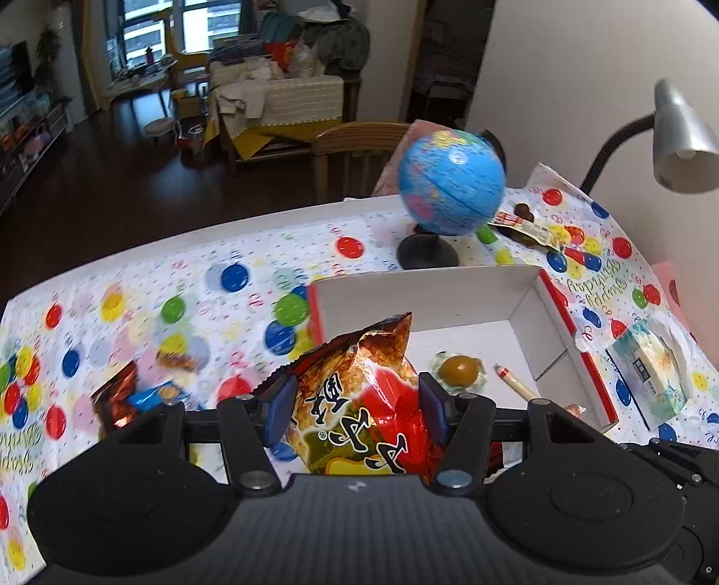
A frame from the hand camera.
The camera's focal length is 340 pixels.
i need the depth for the spot at pixel 570,65
Reply in plain English. -> From the lens, the spot at pixel 570,65 is about 22.6 in away.
Of the spot at pixel 364,448 and the spot at pixel 415,547, which has the smaller depth? Reply in plain English. -> Measured from the camera, the closer of the spot at pixel 364,448 and the spot at pixel 415,547 is the spot at pixel 415,547.
When you look at this photo, can you tell me which of the two, the spot at pixel 218,321 or the spot at pixel 563,250, is positioned farther away from the camera that took it? Reply in plain English. -> Out of the spot at pixel 218,321 and the spot at pixel 563,250, the one further from the camera is the spot at pixel 563,250.
